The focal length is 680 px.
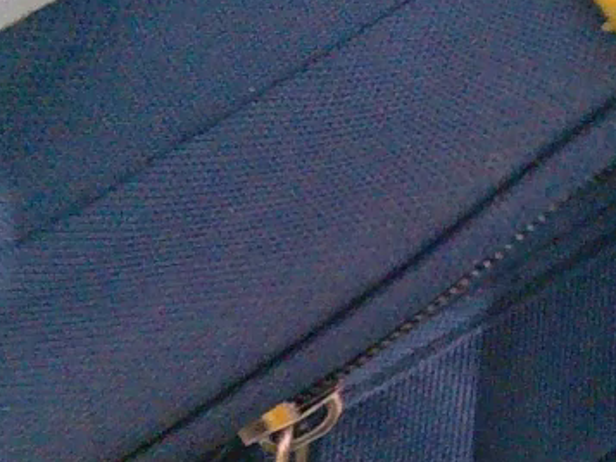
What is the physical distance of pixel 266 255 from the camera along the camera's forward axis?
7.7 cm

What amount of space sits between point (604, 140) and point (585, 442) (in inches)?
1.94

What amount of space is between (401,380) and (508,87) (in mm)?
43

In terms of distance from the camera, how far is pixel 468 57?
3.28 inches

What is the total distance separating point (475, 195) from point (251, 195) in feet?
0.085

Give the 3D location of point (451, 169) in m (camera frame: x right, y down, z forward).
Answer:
(0.017, -0.007, 0.079)

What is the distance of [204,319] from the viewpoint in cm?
7.6

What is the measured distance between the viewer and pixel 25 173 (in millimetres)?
82

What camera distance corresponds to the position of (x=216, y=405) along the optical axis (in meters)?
0.074

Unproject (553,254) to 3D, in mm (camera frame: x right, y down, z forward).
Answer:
(38, 4, 104)

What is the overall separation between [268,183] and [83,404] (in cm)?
3.2

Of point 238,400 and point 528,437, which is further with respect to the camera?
point 528,437

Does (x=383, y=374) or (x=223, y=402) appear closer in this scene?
(x=223, y=402)

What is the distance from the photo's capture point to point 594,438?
0.331 ft

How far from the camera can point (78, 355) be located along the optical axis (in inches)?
3.07

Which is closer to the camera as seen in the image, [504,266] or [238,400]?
[238,400]

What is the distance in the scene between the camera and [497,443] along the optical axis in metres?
0.099

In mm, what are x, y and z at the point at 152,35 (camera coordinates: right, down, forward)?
(-19, -24, 85)

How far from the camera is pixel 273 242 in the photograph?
0.253ft
